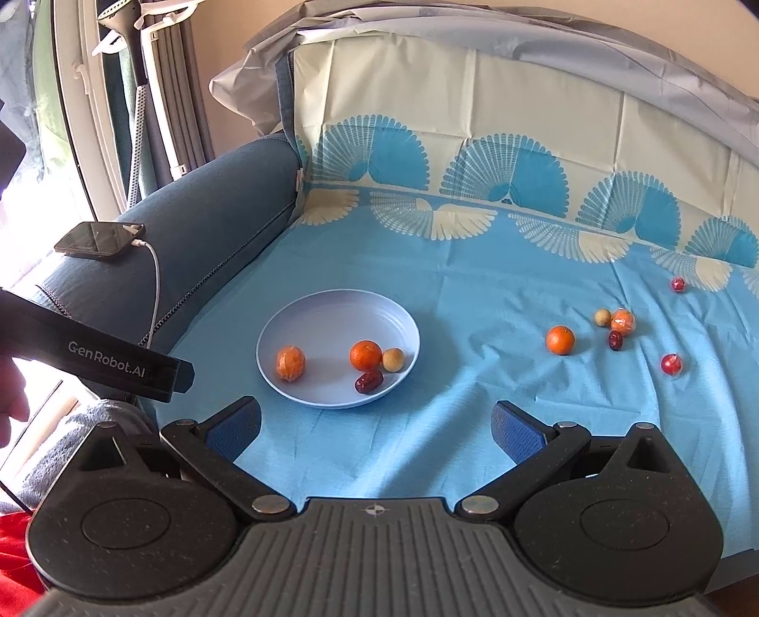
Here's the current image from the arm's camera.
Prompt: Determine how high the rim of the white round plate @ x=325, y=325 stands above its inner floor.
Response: 1.9 cm

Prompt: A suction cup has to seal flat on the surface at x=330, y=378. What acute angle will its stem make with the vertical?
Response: 2 degrees

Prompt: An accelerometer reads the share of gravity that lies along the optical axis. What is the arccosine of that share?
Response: 50 degrees

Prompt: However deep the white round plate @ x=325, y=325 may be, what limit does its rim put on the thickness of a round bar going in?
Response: 18.4 cm

